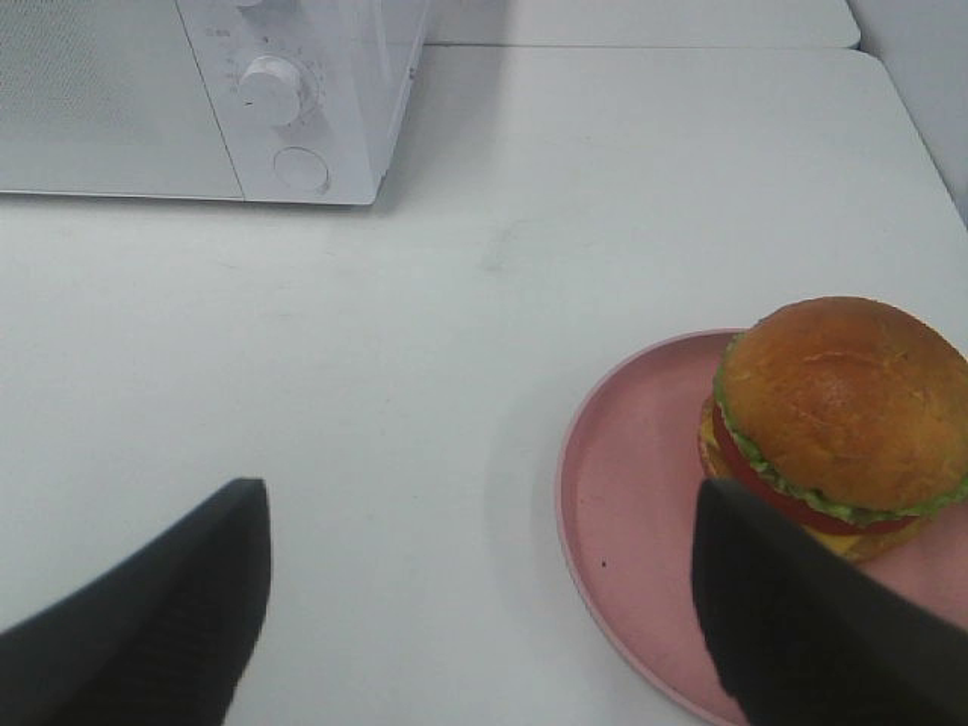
Question: How far must I translate sideways so my jaws align with the round button at x=297, y=165, in centimetres? Reply in plain English.
Answer: 11.6 cm to the left, approximately.

Question: How far must I translate sideways so my jaws align with the pink plate at x=629, y=472, in centimetres? Reply in plain English.
Answer: 8.1 cm to the right, approximately.

Question: How far must I translate sideways so my jaws align with the burger at x=835, y=412, in centimetres? Reply in plain English.
Answer: 14.5 cm to the right, approximately.

Question: How far must I translate sideways so my jaws align with the microwave at x=186, y=99, in centimetres? Reply in plain English.
Answer: 17.7 cm to the left, approximately.

Question: How far must I translate sideways so my jaws align with the round control at x=274, y=86, in centimetres? Reply in plain English.
Answer: 11.5 cm to the left, approximately.

